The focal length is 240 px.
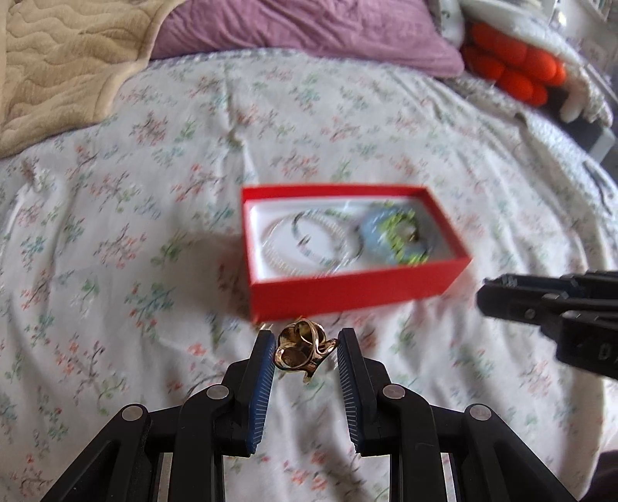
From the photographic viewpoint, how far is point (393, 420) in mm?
69

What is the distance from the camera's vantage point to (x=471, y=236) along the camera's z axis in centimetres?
30.2

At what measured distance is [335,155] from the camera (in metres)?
0.344

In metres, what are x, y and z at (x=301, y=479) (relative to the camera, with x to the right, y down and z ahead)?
(-0.006, 0.151, 0.153)

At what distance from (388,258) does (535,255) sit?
261 mm

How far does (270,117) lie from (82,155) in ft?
0.952

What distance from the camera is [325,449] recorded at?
6.66 inches

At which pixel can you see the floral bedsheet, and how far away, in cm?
(115, 270), 21.5 cm

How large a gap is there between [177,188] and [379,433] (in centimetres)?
29.4

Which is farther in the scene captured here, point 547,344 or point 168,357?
point 547,344

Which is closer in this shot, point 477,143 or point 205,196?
point 205,196

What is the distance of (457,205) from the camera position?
332 millimetres

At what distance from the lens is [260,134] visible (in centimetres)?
34.3

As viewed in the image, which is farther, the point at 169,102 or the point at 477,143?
the point at 477,143

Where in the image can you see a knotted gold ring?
[304, 348]

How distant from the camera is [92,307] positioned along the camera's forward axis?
19.4cm

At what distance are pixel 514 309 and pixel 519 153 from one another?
0.499 meters

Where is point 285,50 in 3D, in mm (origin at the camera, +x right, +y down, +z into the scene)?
(-50, -441, 477)

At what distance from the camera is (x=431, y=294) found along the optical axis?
0.247m
